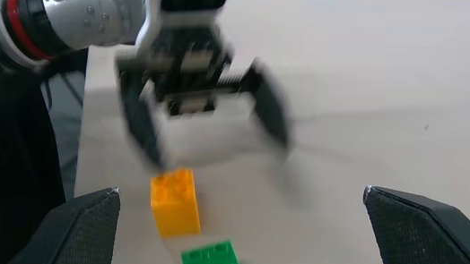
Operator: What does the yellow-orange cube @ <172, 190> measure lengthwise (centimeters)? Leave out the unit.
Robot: 4.6
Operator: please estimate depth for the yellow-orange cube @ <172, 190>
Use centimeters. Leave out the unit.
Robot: 24.2
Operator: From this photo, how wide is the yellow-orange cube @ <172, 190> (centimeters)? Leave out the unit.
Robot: 2.9
